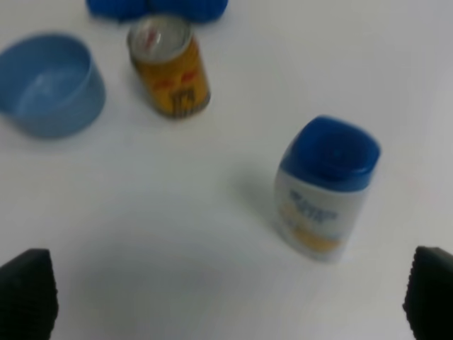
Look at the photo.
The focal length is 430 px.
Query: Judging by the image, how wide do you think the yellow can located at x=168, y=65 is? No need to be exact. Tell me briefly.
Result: Somewhere near 6 centimetres.
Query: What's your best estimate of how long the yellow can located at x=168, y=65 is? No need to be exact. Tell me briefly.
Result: I make the yellow can located at x=168, y=65 about 10 centimetres.
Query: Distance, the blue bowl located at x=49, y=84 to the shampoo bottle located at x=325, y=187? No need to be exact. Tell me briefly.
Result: Best guess: 37 centimetres.
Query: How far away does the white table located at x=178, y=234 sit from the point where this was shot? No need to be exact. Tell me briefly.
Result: The camera is 39 centimetres from the white table located at x=178, y=234.
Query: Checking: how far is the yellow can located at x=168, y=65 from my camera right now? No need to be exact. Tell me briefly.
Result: 38 centimetres or so.
